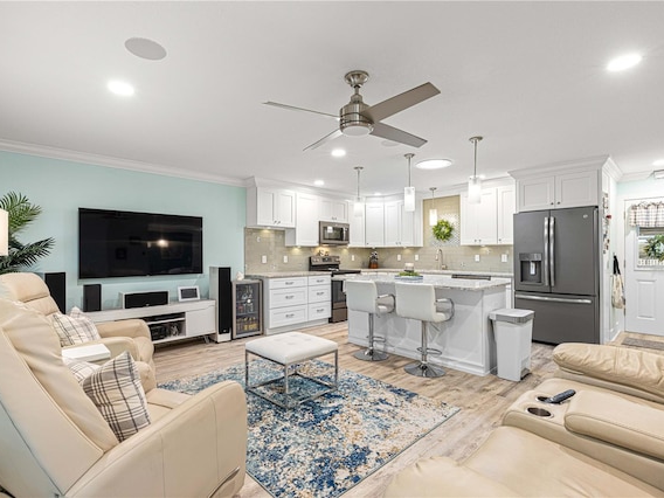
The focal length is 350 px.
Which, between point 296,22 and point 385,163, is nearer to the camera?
point 296,22

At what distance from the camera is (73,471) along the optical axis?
1.04 m

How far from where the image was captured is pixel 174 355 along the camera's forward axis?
4296 mm

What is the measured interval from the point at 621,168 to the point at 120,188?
6.75 m

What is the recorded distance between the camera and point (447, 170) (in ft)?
16.3

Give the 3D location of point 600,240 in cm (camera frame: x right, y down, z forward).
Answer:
(334, -11, 441)

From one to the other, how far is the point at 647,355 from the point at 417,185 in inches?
181

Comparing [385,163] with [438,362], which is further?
[385,163]

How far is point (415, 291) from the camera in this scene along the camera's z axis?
3.45m

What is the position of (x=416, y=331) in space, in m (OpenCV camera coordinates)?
(0.98, 0.95, 4.06)

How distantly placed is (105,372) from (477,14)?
2.28 m

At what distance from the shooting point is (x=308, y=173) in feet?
17.0

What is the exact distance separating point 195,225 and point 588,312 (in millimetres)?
5326

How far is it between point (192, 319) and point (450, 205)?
4835mm

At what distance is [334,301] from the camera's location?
6239 mm

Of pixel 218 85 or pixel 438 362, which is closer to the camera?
pixel 218 85

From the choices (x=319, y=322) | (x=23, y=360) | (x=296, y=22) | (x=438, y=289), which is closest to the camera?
(x=23, y=360)

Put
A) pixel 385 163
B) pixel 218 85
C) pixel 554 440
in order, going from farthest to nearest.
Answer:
pixel 385 163, pixel 218 85, pixel 554 440

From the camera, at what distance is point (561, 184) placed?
469 cm

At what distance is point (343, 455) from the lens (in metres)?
2.17

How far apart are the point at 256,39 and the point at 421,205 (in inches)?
214

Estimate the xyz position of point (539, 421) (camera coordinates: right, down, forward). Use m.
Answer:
(0.86, 0.72, 1.47)

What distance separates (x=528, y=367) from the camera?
3.67 m
